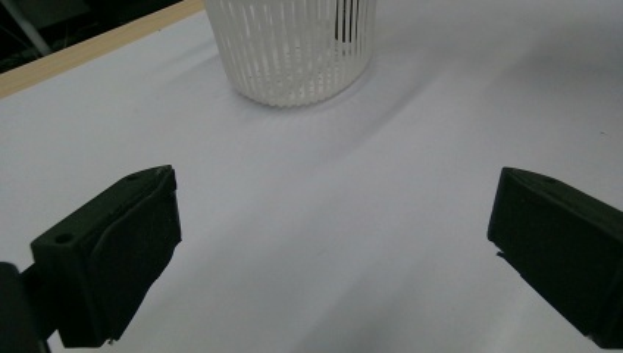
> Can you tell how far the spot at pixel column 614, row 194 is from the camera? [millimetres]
178
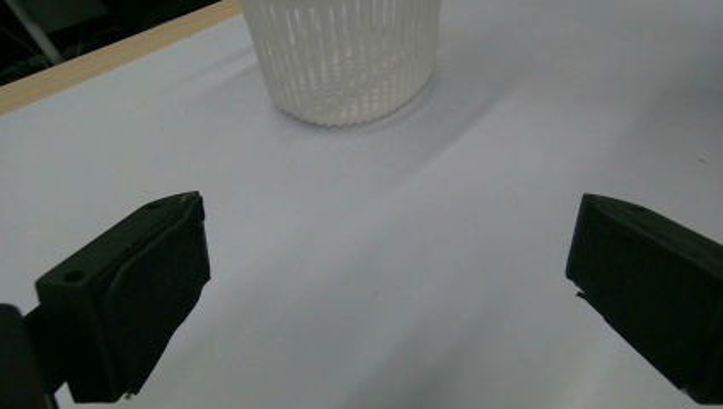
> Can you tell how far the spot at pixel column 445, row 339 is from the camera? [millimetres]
151
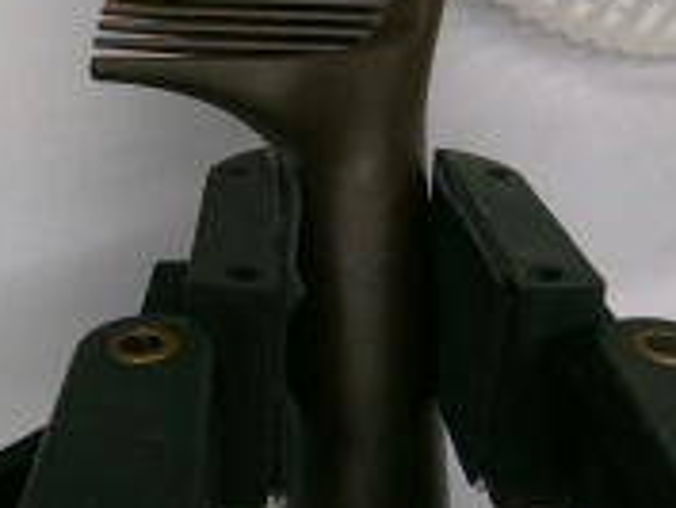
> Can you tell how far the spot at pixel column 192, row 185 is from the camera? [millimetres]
153
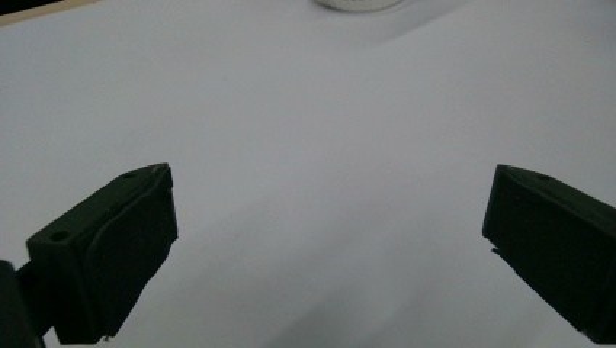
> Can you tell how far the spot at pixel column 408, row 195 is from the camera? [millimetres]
170
